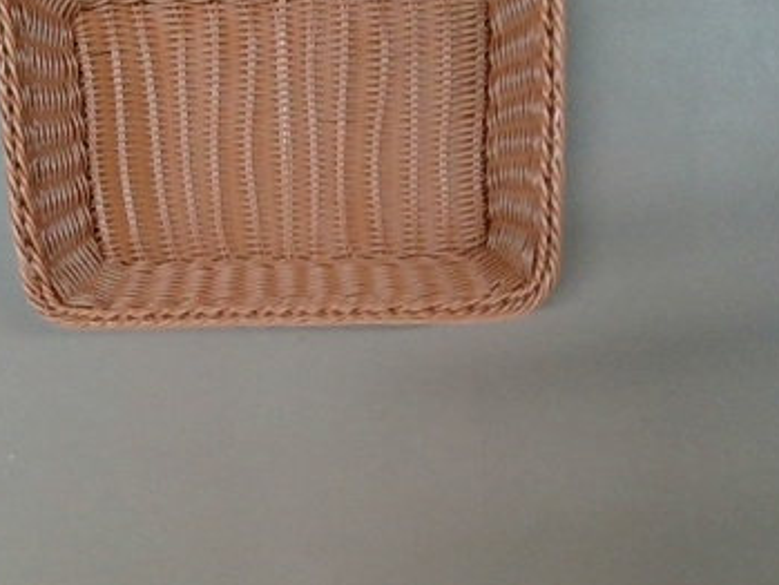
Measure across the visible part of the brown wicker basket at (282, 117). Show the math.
True span ≈ 34.7 cm
Opposite edges: (2, 128), (564, 110)
Apparent span = √((564 - 2)² + (128 - 110)²) = 562 px
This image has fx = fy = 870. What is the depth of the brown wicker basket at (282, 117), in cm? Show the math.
Distance from the camera = focal length × true span / apparent span = 870 × 34.7 / 562 = 53.7 cm
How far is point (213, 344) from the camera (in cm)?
62.4
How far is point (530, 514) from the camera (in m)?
0.645
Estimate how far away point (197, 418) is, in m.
0.636
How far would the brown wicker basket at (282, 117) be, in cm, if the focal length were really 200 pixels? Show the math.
Distance from the camera = focal length × true span / apparent span = 200 × 34.7 / 562 = 12.3 cm
